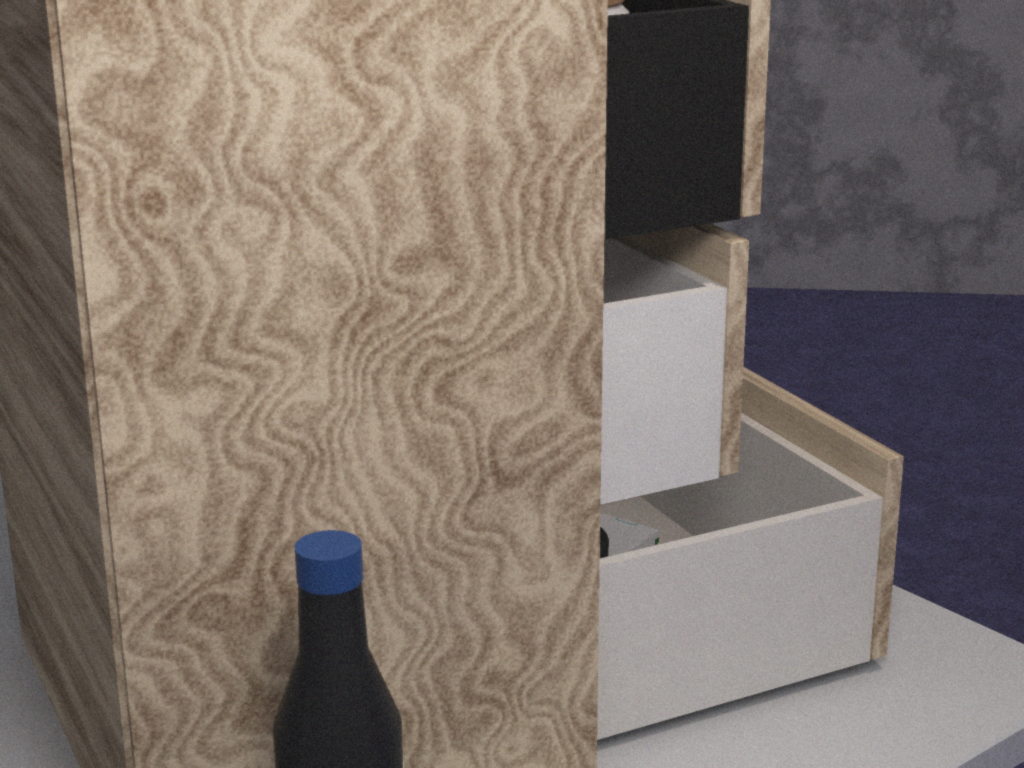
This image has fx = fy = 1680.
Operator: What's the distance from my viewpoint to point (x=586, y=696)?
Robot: approx. 96.4cm
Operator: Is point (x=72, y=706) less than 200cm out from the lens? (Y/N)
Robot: Y
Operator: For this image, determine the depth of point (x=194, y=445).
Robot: approx. 80.3cm
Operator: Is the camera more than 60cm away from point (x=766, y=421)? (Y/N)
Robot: Y
